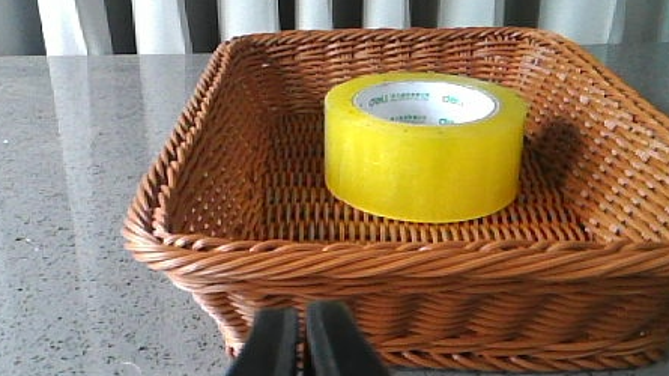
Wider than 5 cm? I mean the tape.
Yep.
